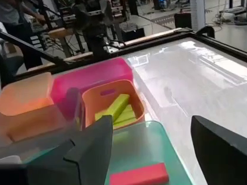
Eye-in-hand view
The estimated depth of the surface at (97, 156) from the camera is 7.5 cm.
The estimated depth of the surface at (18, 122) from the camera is 40.9 cm.
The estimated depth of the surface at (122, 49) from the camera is 75.0 cm.
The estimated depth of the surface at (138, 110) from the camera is 34.1 cm.
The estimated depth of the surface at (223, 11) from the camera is 316.5 cm.
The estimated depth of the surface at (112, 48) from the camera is 76.7 cm.
